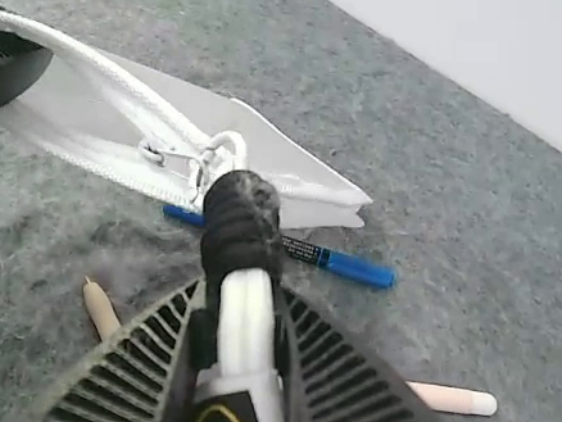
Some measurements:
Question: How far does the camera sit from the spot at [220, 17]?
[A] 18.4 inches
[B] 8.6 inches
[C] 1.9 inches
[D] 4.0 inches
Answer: A

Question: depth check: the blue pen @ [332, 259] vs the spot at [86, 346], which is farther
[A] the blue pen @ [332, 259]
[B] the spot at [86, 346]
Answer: A

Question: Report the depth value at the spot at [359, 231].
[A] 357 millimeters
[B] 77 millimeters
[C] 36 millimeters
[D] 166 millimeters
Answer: A

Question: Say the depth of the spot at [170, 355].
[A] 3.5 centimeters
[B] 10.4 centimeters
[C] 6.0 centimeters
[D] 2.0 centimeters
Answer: B

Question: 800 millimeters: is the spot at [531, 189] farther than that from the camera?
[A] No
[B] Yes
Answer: A

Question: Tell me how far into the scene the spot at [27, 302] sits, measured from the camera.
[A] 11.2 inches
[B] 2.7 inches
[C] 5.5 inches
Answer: A

